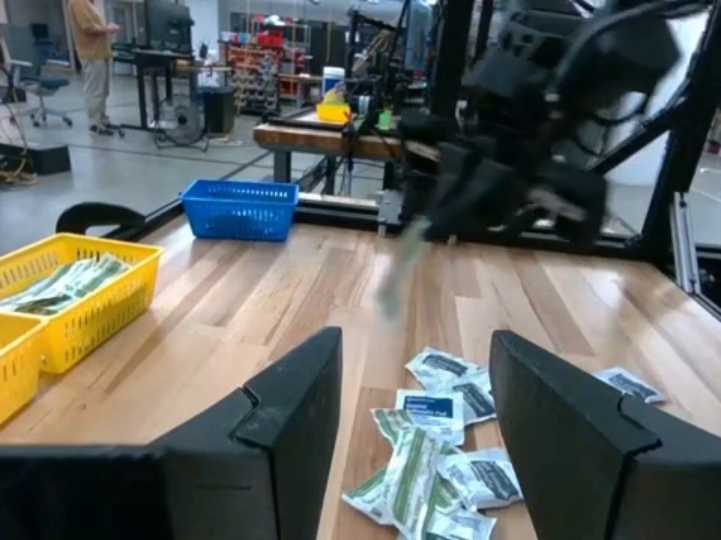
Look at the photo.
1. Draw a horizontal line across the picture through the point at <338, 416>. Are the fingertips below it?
No.
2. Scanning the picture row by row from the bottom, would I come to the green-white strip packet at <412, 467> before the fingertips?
Yes.
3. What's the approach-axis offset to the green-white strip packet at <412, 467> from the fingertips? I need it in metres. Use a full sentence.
The approach depth from the fingertips to the green-white strip packet at <412, 467> is about 0.154 meters.
